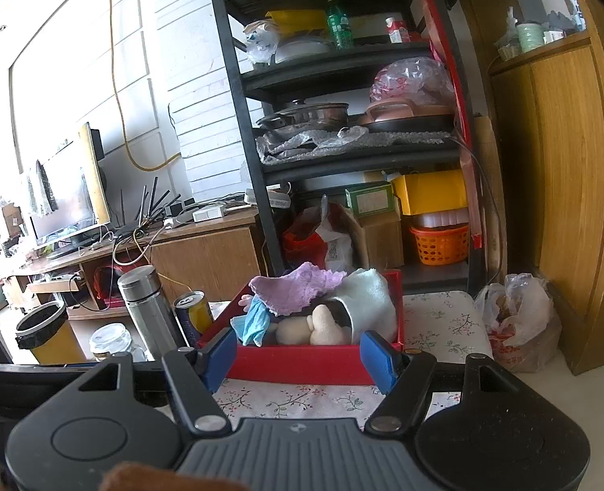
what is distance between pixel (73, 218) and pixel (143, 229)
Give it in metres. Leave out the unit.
0.67
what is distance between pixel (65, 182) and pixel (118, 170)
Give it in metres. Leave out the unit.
0.35
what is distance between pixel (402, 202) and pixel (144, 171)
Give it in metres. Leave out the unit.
1.10
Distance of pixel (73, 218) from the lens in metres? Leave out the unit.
1.23
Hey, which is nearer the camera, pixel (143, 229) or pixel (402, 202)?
pixel (402, 202)
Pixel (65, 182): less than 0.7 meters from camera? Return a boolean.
False
